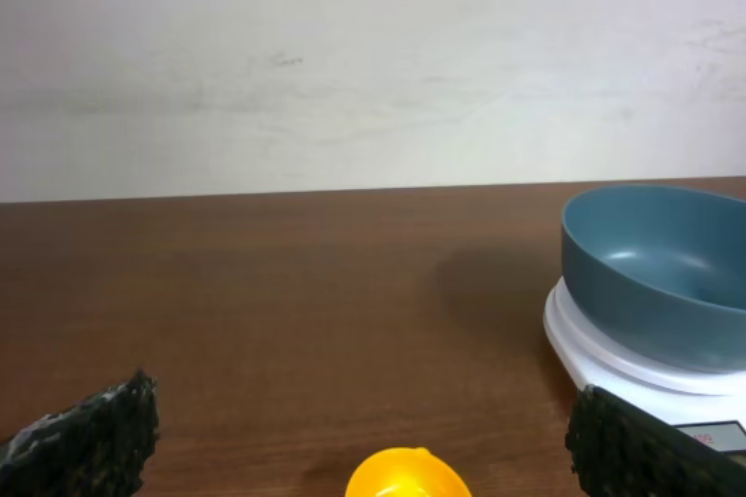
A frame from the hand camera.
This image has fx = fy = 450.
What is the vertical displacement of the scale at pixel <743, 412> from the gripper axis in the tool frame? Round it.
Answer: 14 cm down
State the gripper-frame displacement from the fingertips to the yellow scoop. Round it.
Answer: 2 cm to the right, 13 cm down and 9 cm forward
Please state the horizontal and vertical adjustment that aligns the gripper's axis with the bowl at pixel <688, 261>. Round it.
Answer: 26 cm to the right and 9 cm down
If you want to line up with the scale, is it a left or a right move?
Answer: right
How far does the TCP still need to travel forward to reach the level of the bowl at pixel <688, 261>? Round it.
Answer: ~25 cm
